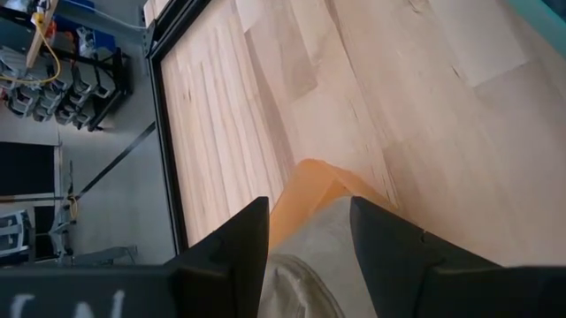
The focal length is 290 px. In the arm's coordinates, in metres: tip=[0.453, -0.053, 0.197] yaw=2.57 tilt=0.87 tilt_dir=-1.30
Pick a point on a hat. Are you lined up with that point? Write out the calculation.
Hat: at (304, 264)
Where the gripper would land, going straight down: (444, 213)
Gap right in the picture ≈ -0.085 m
Gap up in the picture ≈ -0.040 m
Picture right, in the arm's axes = (cos(yaw), sin(yaw)) = (cos(2.57), sin(2.57)) = (-0.841, 0.541)
Picture up, in the arm's axes = (-sin(yaw), cos(yaw)) = (-0.541, -0.841)
Move = gap right × picture right + gap up × picture up = -0.085 × (-0.841, 0.541) + (-0.040) × (-0.541, -0.841) = (0.093, -0.012) m
New position = tip + move = (0.453, -0.053) + (0.093, -0.012) = (0.546, -0.065) m
Distance to move = √(0.093² + (-0.012)²) = 0.094 m
Lined up (within 0.02 m)? 0.094 ≥ 0.02, so no
